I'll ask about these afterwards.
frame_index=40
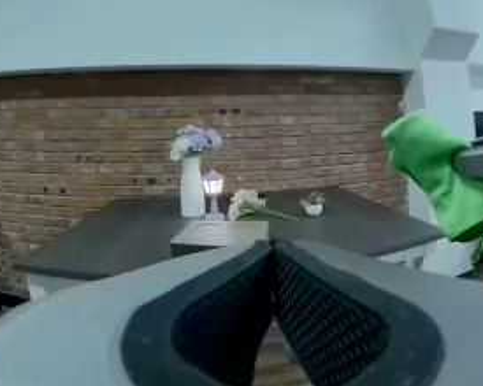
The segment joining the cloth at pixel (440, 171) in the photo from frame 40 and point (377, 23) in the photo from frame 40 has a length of 140.4 cm.
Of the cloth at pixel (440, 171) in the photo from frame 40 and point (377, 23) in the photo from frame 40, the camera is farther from point (377, 23) in the photo from frame 40.
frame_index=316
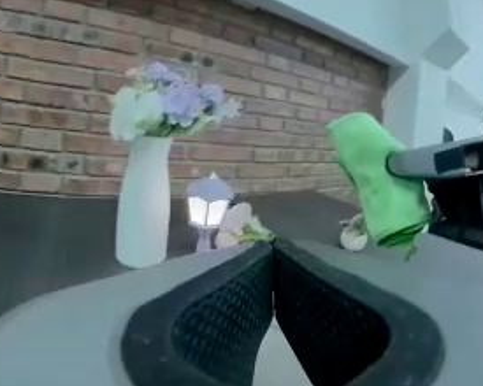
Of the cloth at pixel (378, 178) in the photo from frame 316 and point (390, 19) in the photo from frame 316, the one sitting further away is point (390, 19) in the photo from frame 316.
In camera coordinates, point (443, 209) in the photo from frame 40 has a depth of 24.6 cm.
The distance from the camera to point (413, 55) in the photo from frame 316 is 107.5 cm.
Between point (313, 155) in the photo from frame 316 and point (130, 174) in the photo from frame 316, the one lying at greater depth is point (313, 155) in the photo from frame 316.
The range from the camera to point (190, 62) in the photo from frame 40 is 113.7 cm.
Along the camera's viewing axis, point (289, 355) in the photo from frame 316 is 28.7 cm out.
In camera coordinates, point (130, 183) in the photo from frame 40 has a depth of 137.1 cm.
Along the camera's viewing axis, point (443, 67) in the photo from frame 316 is 118.2 cm out.
